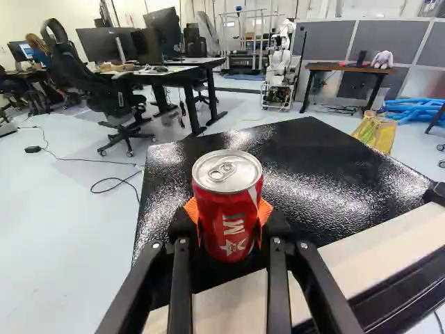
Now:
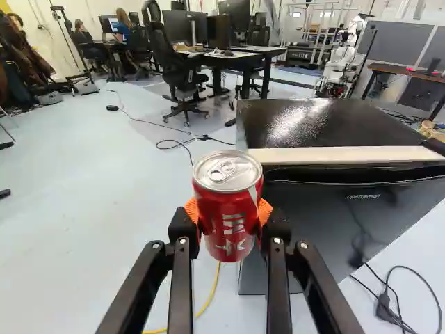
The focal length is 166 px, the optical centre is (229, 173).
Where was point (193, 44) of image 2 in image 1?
[123, 62]
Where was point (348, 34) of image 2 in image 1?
[281, 38]
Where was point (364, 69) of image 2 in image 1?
[302, 70]
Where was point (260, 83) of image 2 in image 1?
[207, 95]
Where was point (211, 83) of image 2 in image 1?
[154, 100]
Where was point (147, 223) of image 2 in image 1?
[83, 314]
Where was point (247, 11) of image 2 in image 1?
[175, 23]
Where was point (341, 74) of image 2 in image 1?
[282, 77]
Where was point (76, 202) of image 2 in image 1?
out of view
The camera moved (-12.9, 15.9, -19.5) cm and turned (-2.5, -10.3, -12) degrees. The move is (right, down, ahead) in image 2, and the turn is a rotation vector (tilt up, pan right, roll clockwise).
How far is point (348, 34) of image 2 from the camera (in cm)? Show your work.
Match in image 1: (281, 38)
Lens distortion: small
Without the rotation = (281, 38) rotated by (2.5, 10.3, 12) degrees = (351, 31)
Parallax in x = 351 - 348 = 3 px, too small to triangulate
Depth ≈ 205.8 cm
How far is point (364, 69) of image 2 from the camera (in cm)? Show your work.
Match in image 1: (302, 70)
Lens distortion: small
Without the rotation = (302, 70) rotated by (2.5, 10.3, 12) degrees = (369, 70)
Parallax in x = 369 - 364 = 5 px, too small to triangulate
Depth ≈ 259.9 cm
